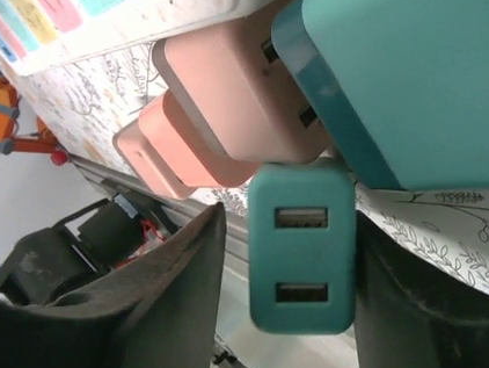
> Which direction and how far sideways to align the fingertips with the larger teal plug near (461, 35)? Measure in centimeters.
Right: 2.3 cm
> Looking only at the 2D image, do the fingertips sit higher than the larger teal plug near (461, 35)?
No
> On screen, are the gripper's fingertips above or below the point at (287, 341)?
Above
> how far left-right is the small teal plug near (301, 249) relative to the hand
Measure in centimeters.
Right: 0.5 cm
